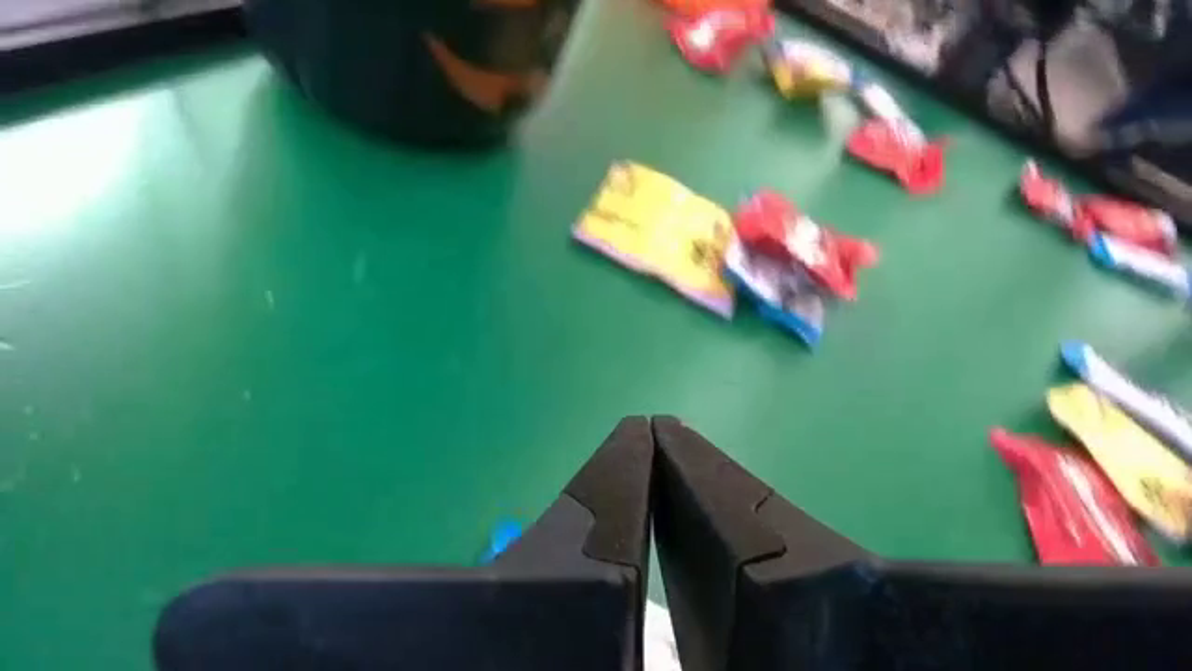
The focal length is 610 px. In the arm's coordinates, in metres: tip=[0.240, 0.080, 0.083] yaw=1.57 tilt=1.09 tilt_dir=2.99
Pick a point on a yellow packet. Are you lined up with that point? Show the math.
Yellow packet: pixel (1148, 474)
Spot straight below the gripper: (546, 605)
Offset right in the picture ≈ 0.298 m
Offset up in the picture ≈ 0.087 m
Picture right, in the arm's axes = (cos(yaw), sin(yaw)) = (cos(1.57), sin(1.57)) = (0.001, 1.000)
Picture up, in the arm's axes = (-sin(yaw), cos(yaw)) = (-1.000, 0.001)
Move = offset right × picture right + offset up × picture up = 0.298 × (0.001, 1.000) + 0.087 × (-1.000, 0.001) = (-0.087, 0.298) m
New position = tip + move = (0.240, 0.080) + (-0.087, 0.298) = (0.153, 0.378) m
Length of the move = √((-0.087)² + 0.298²) = 0.310 m
Lined up (within 0.02 m)? 0.310 ≥ 0.02, so no
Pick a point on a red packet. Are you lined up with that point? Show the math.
Red packet: pixel (887, 146)
Spot straight below the gripper: (546, 605)
Offset right in the picture ≈ 0.241 m
Offset up in the picture ≈ 0.353 m
Picture right, in the arm's axes = (cos(yaw), sin(yaw)) = (cos(1.57), sin(1.57)) = (0.001, 1.000)
Picture up, in the arm's axes = (-sin(yaw), cos(yaw)) = (-1.000, 0.001)
Move = offset right × picture right + offset up × picture up = 0.241 × (0.001, 1.000) + 0.353 × (-1.000, 0.001) = (-0.353, 0.241) m
New position = tip + move = (0.240, 0.080) + (-0.353, 0.241) = (-0.113, 0.321) m
Length of the move = √((-0.353)² + 0.241²) = 0.427 m
Lined up (within 0.02 m)? 0.427 ≥ 0.02, so no
